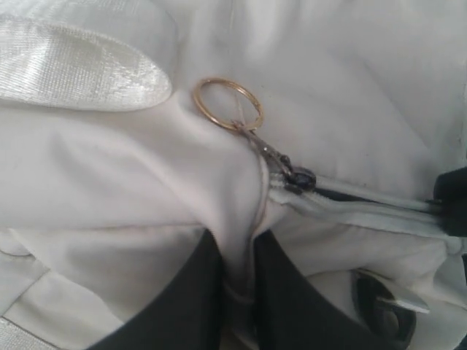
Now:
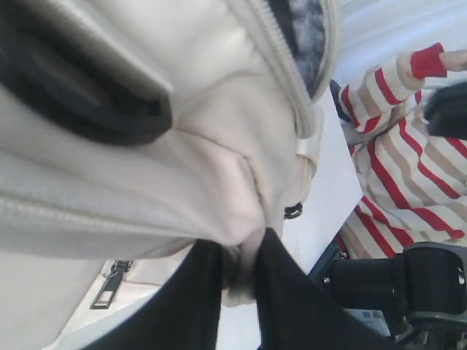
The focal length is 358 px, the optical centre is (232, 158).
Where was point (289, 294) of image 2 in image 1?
on the gripper
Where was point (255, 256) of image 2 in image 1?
on the gripper
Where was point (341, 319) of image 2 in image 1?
on the gripper
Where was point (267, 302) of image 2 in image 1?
on the gripper
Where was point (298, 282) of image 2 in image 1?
on the gripper
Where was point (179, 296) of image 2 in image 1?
on the gripper
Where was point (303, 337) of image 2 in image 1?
on the gripper
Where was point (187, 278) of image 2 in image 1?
on the gripper
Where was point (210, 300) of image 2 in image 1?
on the gripper
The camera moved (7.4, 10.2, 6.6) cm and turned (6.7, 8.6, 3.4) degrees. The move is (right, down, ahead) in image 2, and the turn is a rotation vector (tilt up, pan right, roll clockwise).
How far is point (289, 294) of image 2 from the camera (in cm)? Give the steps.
Match in image 1: it moves with the camera, so can't triangulate
Depth by eye ≈ 7.8 cm
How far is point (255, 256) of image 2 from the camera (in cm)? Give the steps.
Match in image 1: it moves with the camera, so can't triangulate
Depth by eye ≈ 10.2 cm
